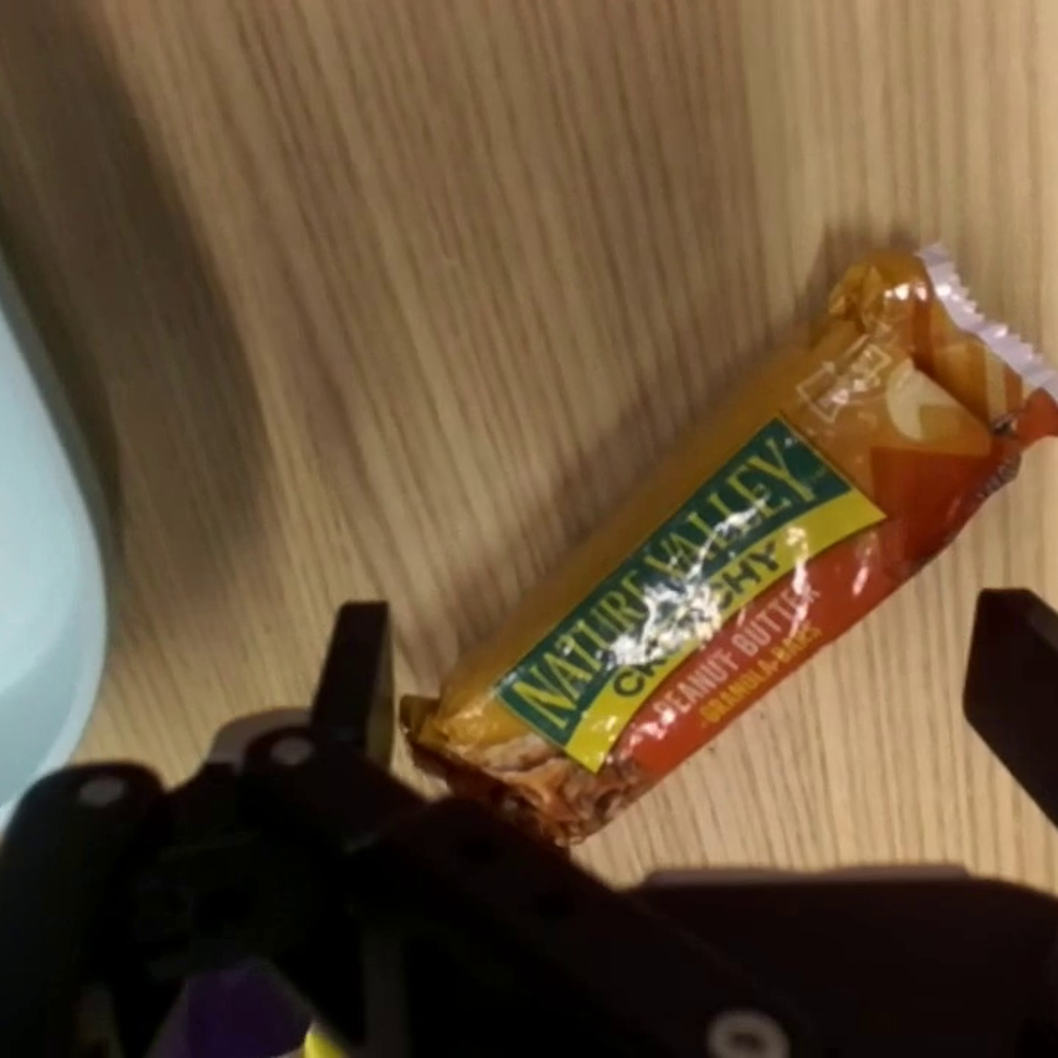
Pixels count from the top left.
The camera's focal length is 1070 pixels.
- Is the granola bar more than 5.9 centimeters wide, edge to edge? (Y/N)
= N
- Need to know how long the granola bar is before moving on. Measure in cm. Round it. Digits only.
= 12
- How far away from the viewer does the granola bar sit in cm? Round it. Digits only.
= 18
